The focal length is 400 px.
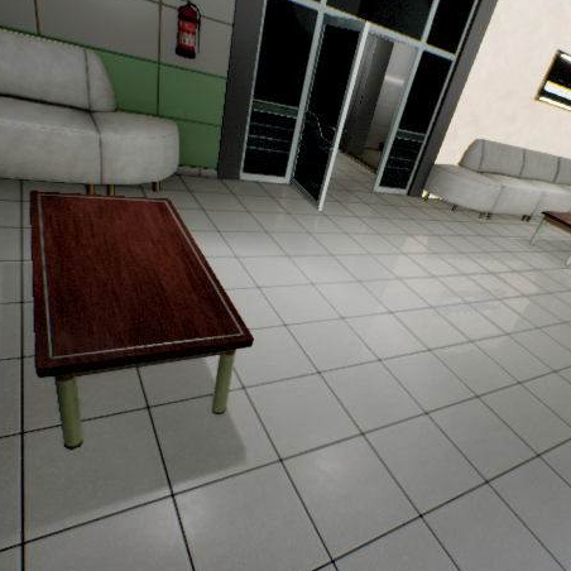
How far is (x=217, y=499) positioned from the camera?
1.69 meters

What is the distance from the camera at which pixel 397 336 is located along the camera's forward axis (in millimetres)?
3032

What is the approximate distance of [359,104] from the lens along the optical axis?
27.0 ft

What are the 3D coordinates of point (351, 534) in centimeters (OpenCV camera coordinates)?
(29, 107, 164)

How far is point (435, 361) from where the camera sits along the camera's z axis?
2841 millimetres

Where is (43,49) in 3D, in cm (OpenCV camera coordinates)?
(-206, -201, 392)

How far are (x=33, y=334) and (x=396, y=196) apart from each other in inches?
220

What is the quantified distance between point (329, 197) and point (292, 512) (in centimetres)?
462

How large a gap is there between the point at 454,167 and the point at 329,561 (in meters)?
6.40

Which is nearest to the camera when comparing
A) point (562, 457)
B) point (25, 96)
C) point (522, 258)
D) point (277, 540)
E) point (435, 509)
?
point (277, 540)

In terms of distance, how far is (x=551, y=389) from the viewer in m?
2.82

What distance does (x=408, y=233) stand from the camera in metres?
5.18

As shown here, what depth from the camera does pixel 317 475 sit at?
186cm

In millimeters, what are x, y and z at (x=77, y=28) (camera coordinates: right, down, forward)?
(-1848, -2309, 4095)

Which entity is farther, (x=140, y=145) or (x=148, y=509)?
(x=140, y=145)

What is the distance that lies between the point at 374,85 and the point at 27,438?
833 cm

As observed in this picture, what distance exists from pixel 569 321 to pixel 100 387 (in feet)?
14.1

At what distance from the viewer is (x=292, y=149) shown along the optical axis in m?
5.57

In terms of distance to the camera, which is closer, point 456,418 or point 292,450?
point 292,450

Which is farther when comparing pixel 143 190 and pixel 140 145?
pixel 143 190

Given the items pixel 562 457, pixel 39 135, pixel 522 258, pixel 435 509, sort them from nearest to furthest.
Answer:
pixel 435 509
pixel 562 457
pixel 39 135
pixel 522 258

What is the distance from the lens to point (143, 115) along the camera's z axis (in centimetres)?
451

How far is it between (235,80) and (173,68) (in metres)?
0.66
